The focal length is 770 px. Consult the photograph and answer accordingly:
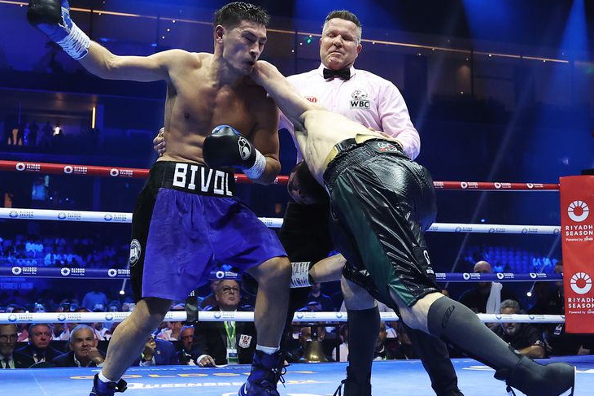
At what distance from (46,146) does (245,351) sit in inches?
418

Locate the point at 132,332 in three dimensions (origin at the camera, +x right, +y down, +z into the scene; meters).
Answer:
(-0.49, 0.40, 2.34)

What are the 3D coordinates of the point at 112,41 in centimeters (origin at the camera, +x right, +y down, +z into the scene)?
(-343, -291, 1424)

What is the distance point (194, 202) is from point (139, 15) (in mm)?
12850

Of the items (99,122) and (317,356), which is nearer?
(317,356)

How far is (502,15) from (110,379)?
50.5 ft

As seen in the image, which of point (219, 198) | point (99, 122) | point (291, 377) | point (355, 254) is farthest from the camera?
point (99, 122)

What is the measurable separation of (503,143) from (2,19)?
10250mm

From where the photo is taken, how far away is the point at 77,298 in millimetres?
11352

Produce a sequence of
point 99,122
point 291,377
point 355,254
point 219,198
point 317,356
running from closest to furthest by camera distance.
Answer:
point 355,254 → point 219,198 → point 291,377 → point 317,356 → point 99,122

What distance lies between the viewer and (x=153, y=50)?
14.3 m

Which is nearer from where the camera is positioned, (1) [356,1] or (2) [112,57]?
(2) [112,57]

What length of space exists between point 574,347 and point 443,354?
2.50 meters

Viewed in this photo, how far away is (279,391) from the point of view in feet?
9.89

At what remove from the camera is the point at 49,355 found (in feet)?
16.3

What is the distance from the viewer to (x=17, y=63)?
559 inches

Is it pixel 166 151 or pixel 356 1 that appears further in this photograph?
pixel 356 1

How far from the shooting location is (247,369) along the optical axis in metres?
3.95

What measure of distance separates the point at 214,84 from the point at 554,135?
50.2ft

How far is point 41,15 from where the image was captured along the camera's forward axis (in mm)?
2167

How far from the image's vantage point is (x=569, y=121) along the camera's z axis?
16573mm

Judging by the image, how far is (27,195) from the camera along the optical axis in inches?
527

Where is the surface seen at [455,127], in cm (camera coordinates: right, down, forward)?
(334, -149, 1608)
